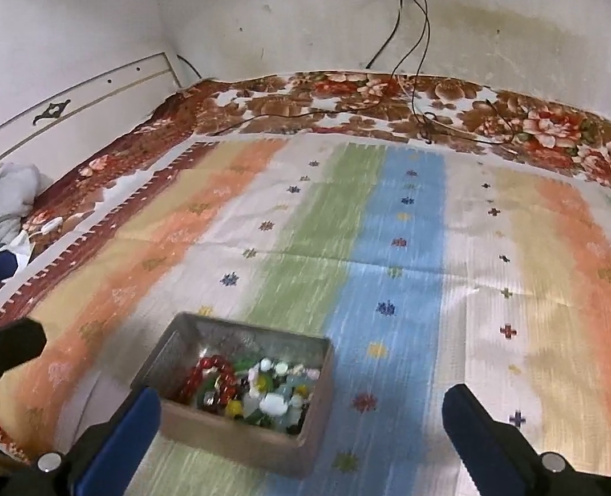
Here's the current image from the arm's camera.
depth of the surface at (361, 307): 0.373 m.
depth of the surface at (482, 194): 0.558 m.
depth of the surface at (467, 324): 0.338 m.
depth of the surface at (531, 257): 0.410 m.
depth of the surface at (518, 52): 0.819 m.
